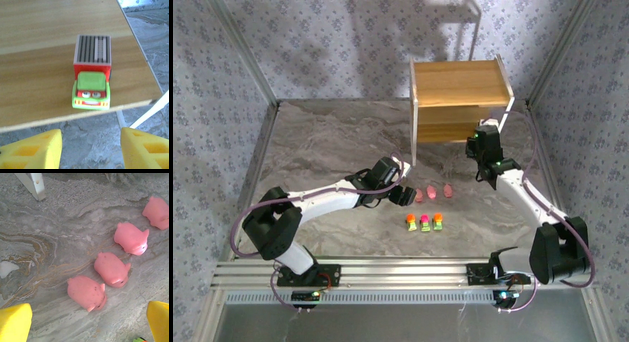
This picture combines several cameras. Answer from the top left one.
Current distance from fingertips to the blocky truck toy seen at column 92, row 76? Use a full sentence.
The blocky truck toy seen at column 92, row 76 sits 3.9 centimetres from the gripper's fingertips.

